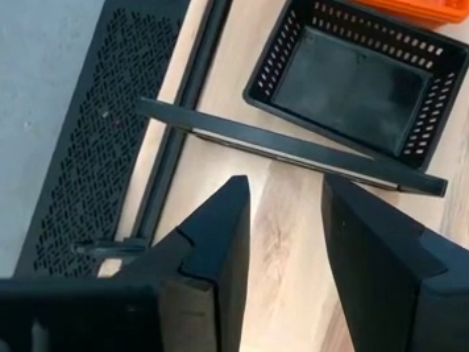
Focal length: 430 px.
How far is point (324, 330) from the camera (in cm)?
41.2
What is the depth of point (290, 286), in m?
0.424
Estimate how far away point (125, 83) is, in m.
0.784
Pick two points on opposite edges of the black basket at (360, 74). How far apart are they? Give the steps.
Actual size: about 15.6 cm
Edges: (268, 41), (450, 112)
Apparent size = sqrt((450 - 268)^2 + (112 - 41)^2) = 195 px
